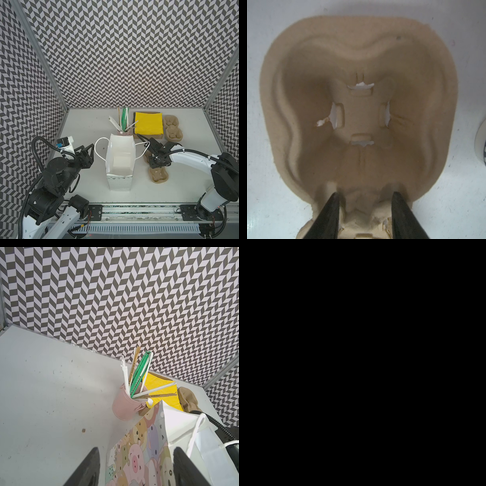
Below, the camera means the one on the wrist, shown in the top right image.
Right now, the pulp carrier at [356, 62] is 84 millimetres from the gripper tips.
